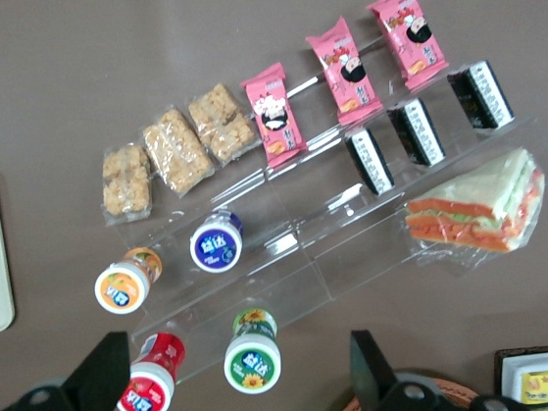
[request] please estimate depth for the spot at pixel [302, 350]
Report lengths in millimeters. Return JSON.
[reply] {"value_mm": 609}
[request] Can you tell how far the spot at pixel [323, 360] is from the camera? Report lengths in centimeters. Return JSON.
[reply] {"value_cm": 61.2}
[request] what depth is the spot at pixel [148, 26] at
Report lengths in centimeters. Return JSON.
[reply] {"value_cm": 52.6}
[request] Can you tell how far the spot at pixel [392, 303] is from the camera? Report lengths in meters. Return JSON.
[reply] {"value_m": 0.598}
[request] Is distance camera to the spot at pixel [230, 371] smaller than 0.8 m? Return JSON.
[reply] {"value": true}
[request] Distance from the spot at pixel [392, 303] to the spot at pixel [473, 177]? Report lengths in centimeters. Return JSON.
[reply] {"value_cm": 28.4}
